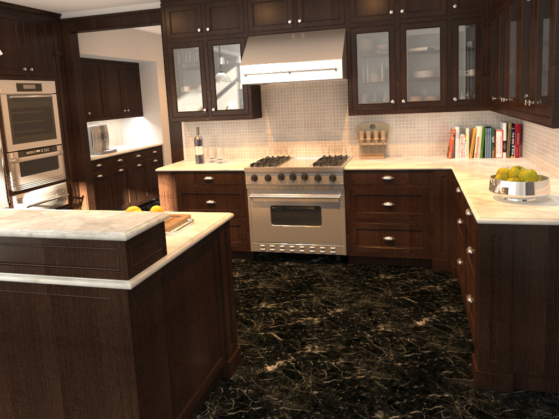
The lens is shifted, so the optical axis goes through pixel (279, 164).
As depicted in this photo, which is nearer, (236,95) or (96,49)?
(236,95)

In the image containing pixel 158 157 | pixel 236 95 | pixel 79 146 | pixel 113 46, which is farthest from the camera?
pixel 158 157

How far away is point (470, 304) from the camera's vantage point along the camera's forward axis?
2987 mm

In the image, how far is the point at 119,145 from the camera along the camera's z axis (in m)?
7.54

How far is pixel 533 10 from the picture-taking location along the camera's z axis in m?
2.58

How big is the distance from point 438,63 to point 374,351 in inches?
99.3

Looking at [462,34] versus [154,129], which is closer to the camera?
[462,34]

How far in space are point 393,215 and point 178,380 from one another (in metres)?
2.53

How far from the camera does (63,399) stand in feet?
6.40

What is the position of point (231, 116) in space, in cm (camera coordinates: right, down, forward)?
(-47, -47, 477)

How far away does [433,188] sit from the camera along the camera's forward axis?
13.3 feet

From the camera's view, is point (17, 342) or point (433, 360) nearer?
point (17, 342)

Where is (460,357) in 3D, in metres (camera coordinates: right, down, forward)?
(1.05, 1.12, 2.79)

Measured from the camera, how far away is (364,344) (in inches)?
118

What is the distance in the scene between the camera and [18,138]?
15.9 feet

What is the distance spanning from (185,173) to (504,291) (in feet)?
10.1

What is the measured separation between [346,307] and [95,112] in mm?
4531

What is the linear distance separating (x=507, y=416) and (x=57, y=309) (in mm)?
2085

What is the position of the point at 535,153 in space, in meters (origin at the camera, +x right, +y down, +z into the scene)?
(2.02, -0.09, 3.80)

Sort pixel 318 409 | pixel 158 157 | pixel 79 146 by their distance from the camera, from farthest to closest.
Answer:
pixel 158 157, pixel 79 146, pixel 318 409

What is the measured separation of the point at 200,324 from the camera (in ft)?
7.89

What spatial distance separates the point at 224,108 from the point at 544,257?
10.5 ft

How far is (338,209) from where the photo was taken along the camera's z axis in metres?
4.29
